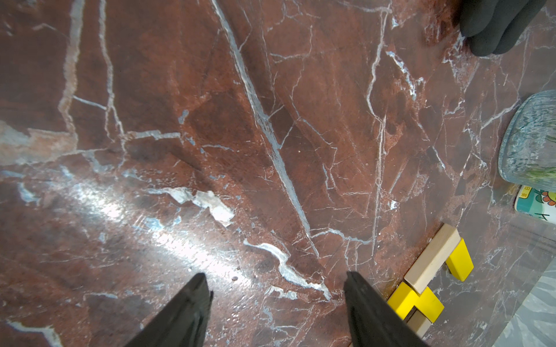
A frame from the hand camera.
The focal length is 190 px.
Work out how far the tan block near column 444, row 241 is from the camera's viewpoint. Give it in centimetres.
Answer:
About 24.9 cm.
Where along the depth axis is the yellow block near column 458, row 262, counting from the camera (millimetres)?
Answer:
The depth is 278 mm.
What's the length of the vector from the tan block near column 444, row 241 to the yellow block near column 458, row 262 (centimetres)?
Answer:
Just about 6.5 cm.
